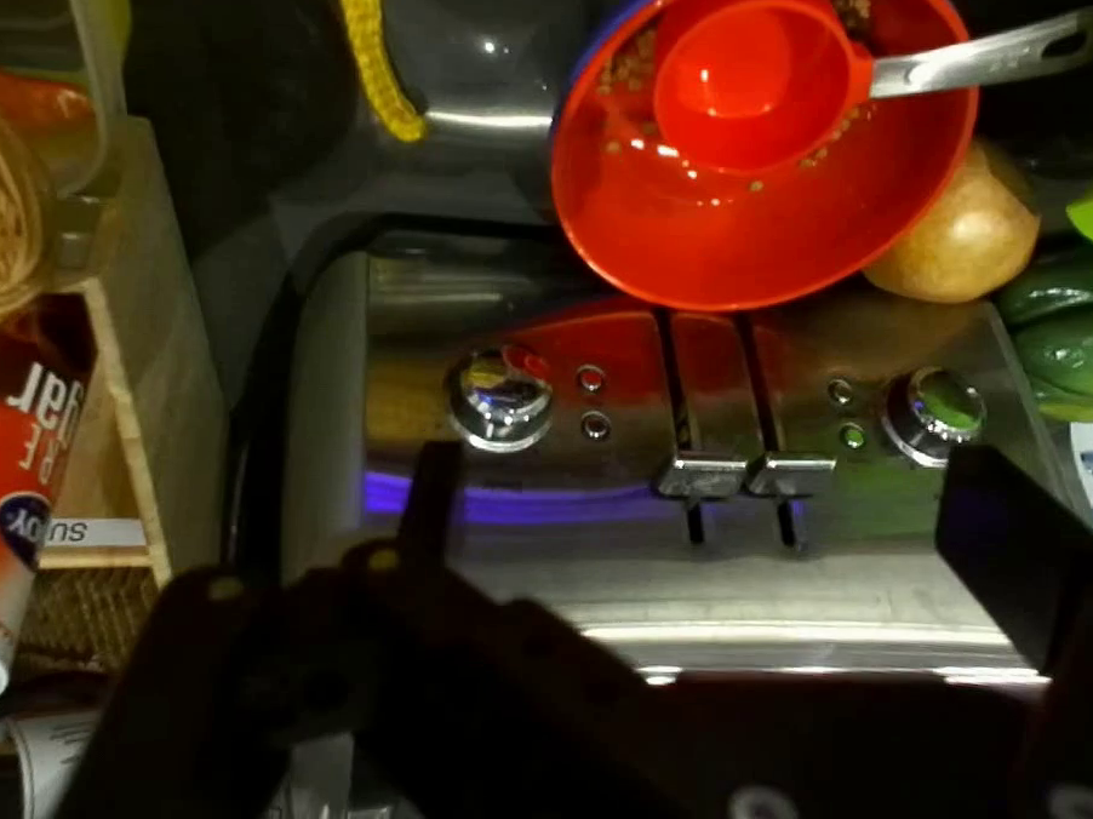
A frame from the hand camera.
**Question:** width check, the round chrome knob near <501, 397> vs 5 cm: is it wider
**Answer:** no

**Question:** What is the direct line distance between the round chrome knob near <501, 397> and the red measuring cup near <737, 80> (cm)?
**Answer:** approximately 13.5 cm

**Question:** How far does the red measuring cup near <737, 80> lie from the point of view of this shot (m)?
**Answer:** approximately 0.303 m

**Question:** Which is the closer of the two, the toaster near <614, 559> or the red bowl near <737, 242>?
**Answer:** the toaster

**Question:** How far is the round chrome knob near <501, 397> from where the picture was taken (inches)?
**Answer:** approximately 11.4 in

